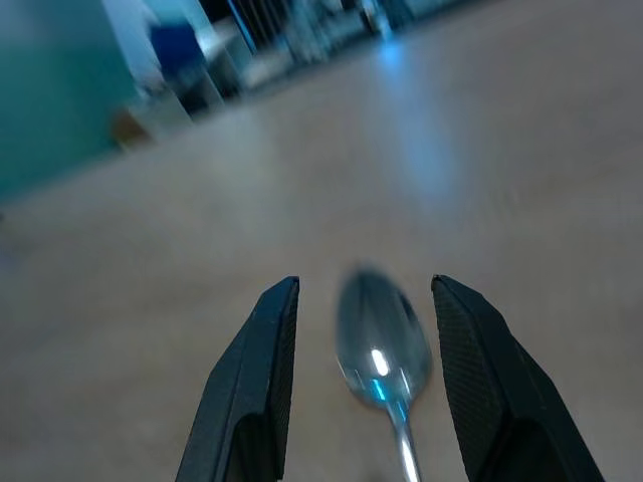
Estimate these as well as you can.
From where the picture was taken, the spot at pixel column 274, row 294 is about 9.3cm away.
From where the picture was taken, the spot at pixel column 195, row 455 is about 6.2cm away.
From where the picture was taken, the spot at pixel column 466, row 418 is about 8.1cm away.
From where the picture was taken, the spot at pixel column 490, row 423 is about 7.1cm away.
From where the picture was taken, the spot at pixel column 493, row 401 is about 7.0cm away.
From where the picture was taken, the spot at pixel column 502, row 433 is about 6.9cm away.
